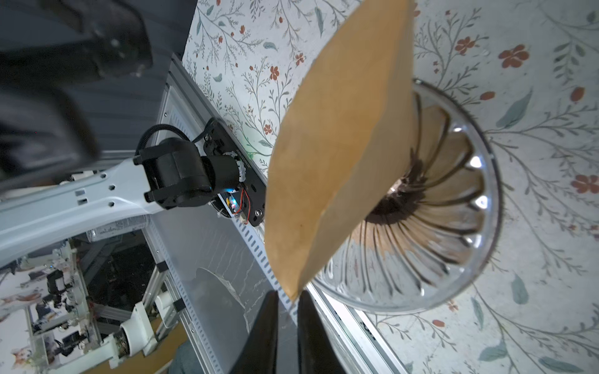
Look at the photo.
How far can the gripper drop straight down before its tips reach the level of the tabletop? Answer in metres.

0.189 m

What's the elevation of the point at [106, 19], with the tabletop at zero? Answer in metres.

0.235 m

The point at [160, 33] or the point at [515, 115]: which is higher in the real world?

The point at [160, 33]

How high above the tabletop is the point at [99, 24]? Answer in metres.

0.236 m

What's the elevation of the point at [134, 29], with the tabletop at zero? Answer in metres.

0.230 m

